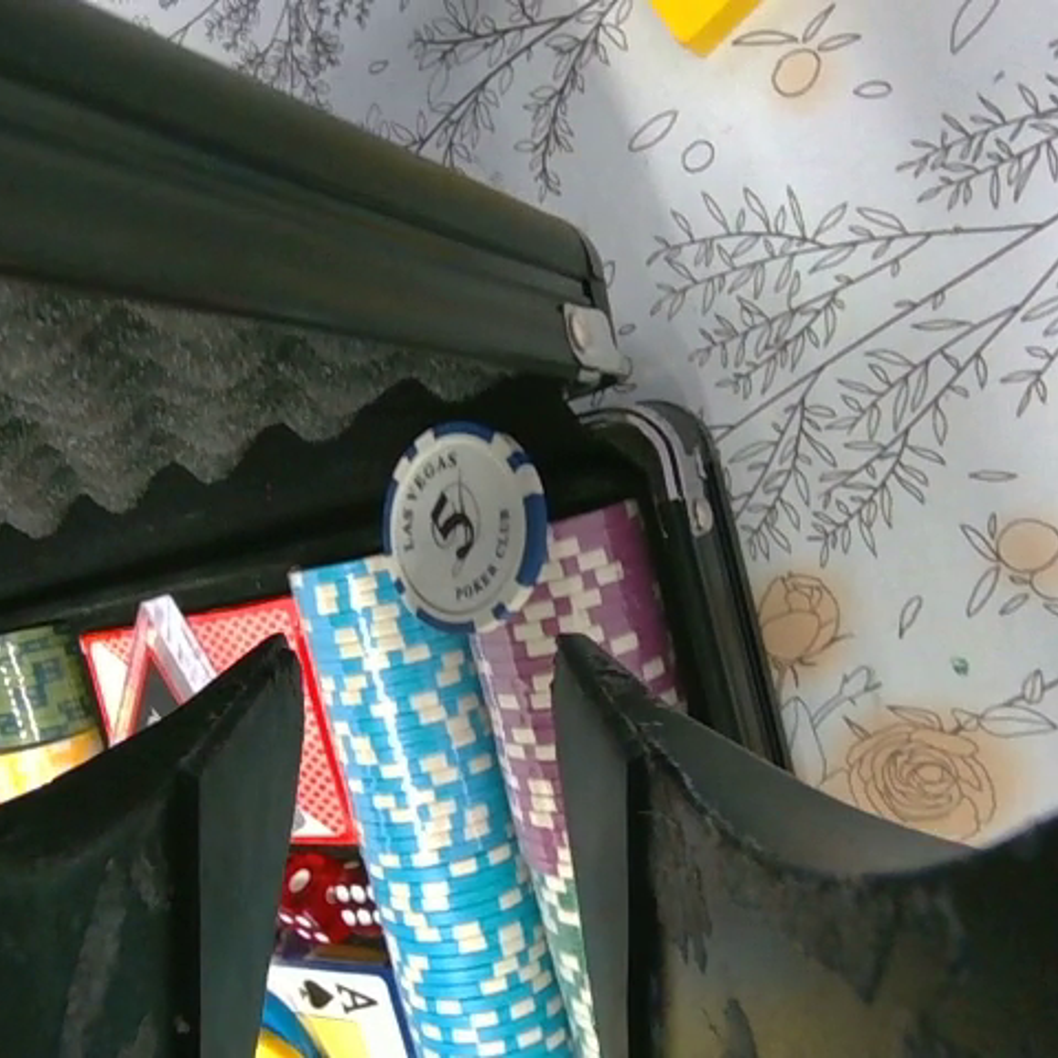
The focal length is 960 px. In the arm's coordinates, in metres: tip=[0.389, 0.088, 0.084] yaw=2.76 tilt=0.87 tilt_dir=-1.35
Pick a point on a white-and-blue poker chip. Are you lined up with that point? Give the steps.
White-and-blue poker chip: at (466, 497)
Going straight down, the gripper lands at: (506, 619)
Error right in the picture ≈ -0.009 m
Error up in the picture ≈ 0.021 m
Picture right, in the arm's axes = (cos(yaw), sin(yaw)) = (cos(2.76), sin(2.76)) = (-0.928, 0.372)
Picture up, in the arm's axes = (-sin(yaw), cos(yaw)) = (-0.372, -0.928)
Move = error right * picture right + error up * picture up = -0.009 * (-0.928, 0.372) + 0.021 * (-0.372, -0.928) = (0.001, -0.023) m
New position = tip + move = (0.389, 0.088) + (0.001, -0.023) = (0.390, 0.065) m
Distance to move = sqrt(0.001^2 + (-0.023)^2) = 0.023 m
Lined up (within 0.02 m)? 0.023 >= 0.02, so no
